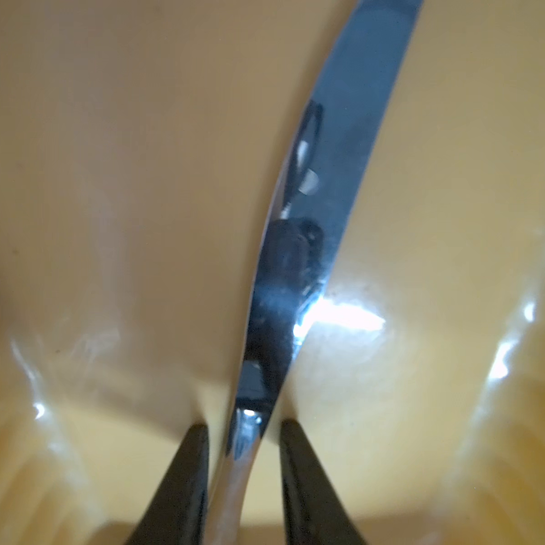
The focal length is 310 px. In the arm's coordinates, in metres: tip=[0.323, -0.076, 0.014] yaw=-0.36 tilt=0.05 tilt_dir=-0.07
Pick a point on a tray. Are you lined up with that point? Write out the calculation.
Tray: at (359, 323)
Going straight down, the gripper lands at: (236, 440)
Error right in the image: about 0.031 m
Error up in the image: about 0.040 m
Image right, in the arm's axes = (cos(yaw), sin(yaw)) = (cos(-0.36), sin(-0.36)) = (0.936, -0.352)
Image up, in the arm's axes = (-sin(yaw), cos(yaw)) = (0.352, 0.936)
Move = error right * image right + error up * image up = 0.031 * (0.936, -0.352) + 0.040 * (0.352, 0.936) = (0.043, 0.027) m
Goal = tip + move = (0.323, -0.076) + (0.043, 0.027) = (0.366, -0.049) m
Distance to move = sqrt(0.043^2 + 0.027^2) = 0.051 m
Lined up (within 0.02 m)? 0.051 >= 0.02, so no
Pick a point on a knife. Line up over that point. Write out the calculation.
Knife: at (330, 165)
Going straight down, the gripper lands at: (236, 440)
Error right in the image: about 0.018 m
Error up in the image: about 0.077 m
Image right, in the arm's axes = (cos(yaw), sin(yaw)) = (cos(-0.36), sin(-0.36)) = (0.936, -0.352)
Image up, in the arm's axes = (-sin(yaw), cos(yaw)) = (0.352, 0.936)
Move = error right * image right + error up * image up = 0.018 * (0.936, -0.352) + 0.077 * (0.352, 0.936) = (0.044, 0.066) m
Goal = tip + move = (0.323, -0.076) + (0.044, 0.066) = (0.367, -0.010) m
Distance to move = sqrt(0.044^2 + 0.066^2) = 0.079 m
Lined up before moving (within 0.02 m)? 0.079 >= 0.02, so no
